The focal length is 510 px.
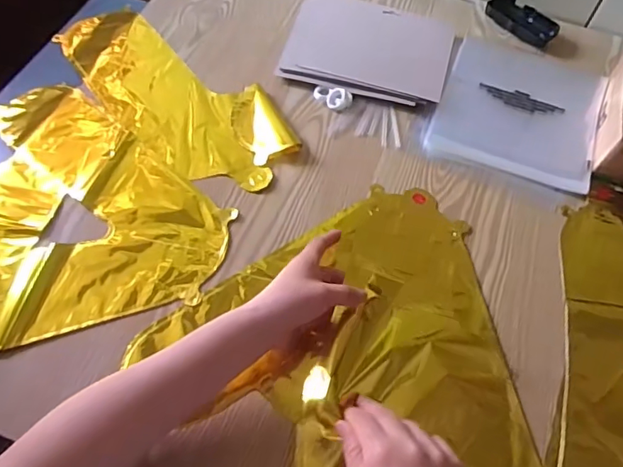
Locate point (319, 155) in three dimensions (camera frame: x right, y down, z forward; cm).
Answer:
(1.0, -9.7, 63.1)

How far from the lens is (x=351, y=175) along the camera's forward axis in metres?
0.616

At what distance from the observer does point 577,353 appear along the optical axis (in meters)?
0.512

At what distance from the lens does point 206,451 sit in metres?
0.453

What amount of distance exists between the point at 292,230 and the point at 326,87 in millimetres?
223

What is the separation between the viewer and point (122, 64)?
27.82 inches

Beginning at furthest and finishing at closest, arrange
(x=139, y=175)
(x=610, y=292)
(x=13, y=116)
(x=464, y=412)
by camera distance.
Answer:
(x=13, y=116) → (x=139, y=175) → (x=610, y=292) → (x=464, y=412)

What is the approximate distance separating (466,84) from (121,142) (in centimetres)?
46.1

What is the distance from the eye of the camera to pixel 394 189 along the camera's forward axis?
0.608m

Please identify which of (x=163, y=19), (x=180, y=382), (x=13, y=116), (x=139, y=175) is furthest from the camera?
(x=163, y=19)

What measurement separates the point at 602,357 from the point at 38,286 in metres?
0.578

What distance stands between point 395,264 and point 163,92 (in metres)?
0.387

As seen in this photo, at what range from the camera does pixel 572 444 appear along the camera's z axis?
0.464m

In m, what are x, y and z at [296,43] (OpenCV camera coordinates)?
(-0.022, -0.268, 0.715)

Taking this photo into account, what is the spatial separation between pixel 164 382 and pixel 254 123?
1.090ft

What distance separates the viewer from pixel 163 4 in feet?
2.499

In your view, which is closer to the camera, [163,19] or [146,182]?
[146,182]

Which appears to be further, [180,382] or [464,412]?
[464,412]

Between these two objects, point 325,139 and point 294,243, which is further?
point 325,139

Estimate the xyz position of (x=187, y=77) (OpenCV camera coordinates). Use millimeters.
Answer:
(-169, -213, 694)

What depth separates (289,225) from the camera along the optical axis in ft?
1.899

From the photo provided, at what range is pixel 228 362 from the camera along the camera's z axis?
0.423m

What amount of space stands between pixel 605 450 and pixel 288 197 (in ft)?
1.330
